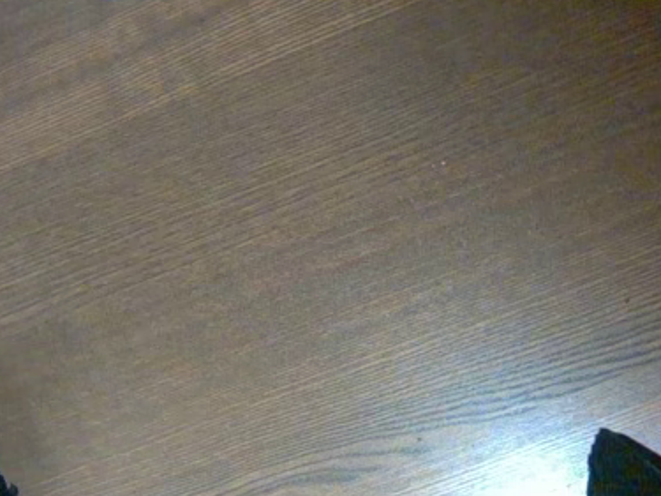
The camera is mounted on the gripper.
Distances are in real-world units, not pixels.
range pixel (467,198) to pixel (397,449): 6.7 in
pixel (467,198) depth value: 15.2 in
camera-to-pixel (11,96) distance: 14.4 in
depth to pixel (397,449): 14.8 in
measured depth of pixel (614,166): 15.5 in
